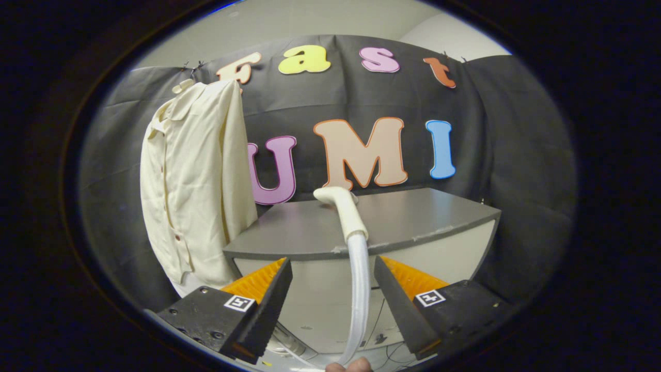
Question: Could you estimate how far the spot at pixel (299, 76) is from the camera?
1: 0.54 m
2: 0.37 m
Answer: 1

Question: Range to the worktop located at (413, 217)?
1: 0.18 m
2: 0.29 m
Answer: 2

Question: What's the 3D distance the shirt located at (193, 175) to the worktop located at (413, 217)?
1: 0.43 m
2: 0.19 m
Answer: 1

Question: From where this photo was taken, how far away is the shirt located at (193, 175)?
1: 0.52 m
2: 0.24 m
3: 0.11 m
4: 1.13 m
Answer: 2

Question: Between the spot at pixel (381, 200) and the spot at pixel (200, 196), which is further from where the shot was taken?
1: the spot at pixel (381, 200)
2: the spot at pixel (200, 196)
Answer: 1

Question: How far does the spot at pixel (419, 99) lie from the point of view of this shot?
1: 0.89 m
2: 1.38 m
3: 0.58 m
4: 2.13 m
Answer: 3

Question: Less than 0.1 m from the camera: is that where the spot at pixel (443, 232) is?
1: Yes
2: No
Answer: 2

